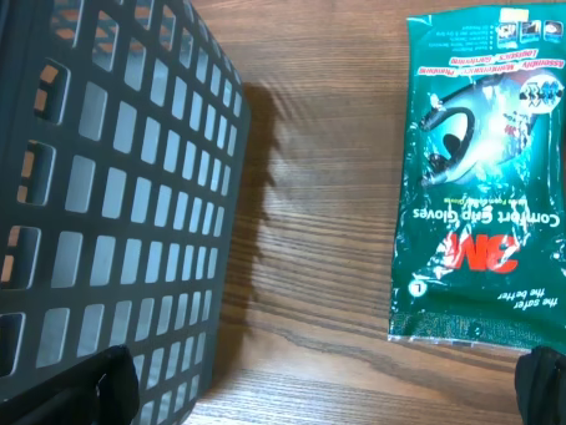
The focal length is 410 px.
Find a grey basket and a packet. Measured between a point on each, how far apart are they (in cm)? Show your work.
Grey basket: pixel (89, 160), depth ≈ 19.5 cm
Packet: pixel (483, 247), depth ≈ 33.1 cm
Offset across the image ≈ 24.7 cm
Depth offset = 33.1 - 19.5 = 13.6 cm
Distance = sqrt(offset across the image^2 + depth offset^2) = sqrt(24.7^2 + 13.6^2) = 28.2 cm
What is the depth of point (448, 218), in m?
0.341
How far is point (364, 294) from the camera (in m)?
0.367
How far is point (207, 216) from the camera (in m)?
0.330
